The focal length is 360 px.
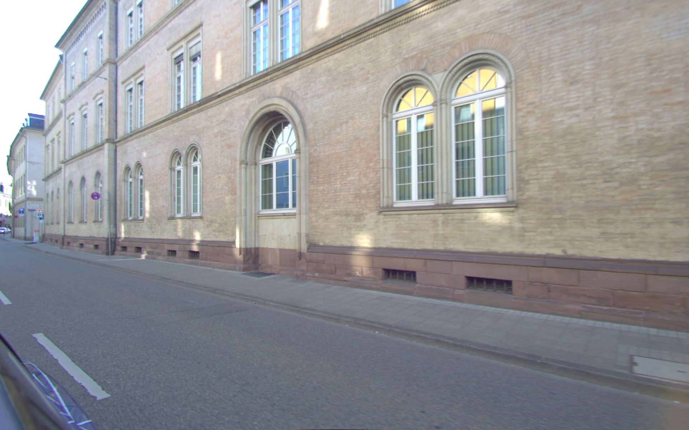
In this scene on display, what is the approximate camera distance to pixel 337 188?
28.9 feet

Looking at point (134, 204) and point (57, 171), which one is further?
point (57, 171)

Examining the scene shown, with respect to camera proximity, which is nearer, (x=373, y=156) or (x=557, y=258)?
(x=557, y=258)

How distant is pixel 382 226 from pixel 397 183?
3.24ft

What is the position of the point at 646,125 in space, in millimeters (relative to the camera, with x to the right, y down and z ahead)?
(4325, -1206, 5035)

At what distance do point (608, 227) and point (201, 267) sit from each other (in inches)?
435

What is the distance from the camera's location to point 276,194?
437 inches

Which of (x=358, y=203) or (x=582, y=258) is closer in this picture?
(x=582, y=258)

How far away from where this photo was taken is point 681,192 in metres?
4.80

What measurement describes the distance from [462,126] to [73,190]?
26.9m

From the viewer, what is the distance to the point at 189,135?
1378 cm

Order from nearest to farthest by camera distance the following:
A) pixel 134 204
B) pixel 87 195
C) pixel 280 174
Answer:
pixel 280 174 → pixel 134 204 → pixel 87 195

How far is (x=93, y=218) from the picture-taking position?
815 inches

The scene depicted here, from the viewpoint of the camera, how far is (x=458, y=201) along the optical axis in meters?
6.75

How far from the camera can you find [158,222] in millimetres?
15657

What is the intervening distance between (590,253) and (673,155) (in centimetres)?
164

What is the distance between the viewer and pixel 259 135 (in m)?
11.4

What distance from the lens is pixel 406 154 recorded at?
8310 millimetres

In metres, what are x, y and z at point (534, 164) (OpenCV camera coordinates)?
(3.25, -0.80, 5.96)

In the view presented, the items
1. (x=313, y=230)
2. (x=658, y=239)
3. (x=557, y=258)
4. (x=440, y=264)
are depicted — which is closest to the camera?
(x=658, y=239)

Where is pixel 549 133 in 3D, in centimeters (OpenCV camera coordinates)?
(342, -128, 582)

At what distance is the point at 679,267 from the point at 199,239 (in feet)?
42.3

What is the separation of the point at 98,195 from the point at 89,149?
4398mm
